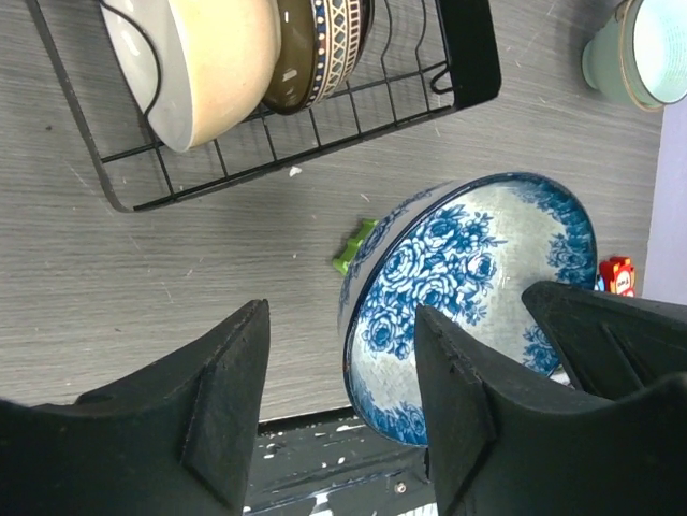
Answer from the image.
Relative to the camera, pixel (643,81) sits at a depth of 435 mm.
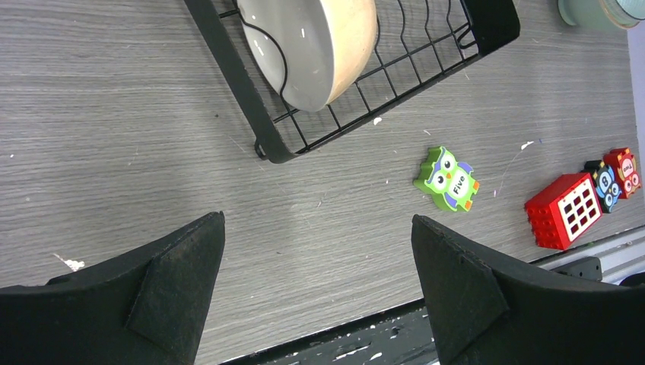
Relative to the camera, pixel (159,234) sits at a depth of 250 mm.
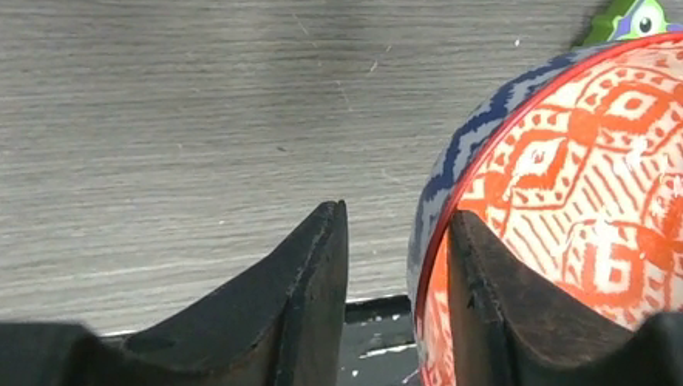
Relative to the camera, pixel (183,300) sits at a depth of 312 mm.
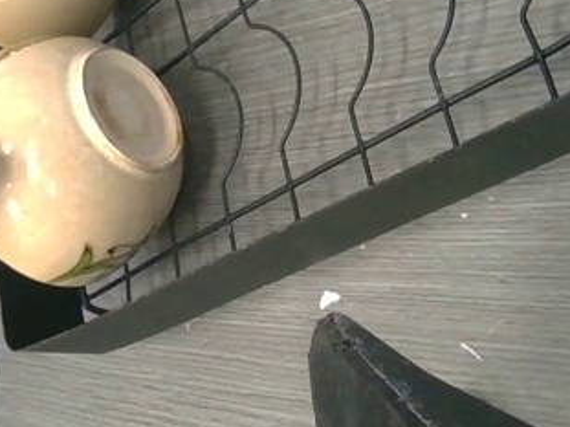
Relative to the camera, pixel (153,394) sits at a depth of 398 mm.
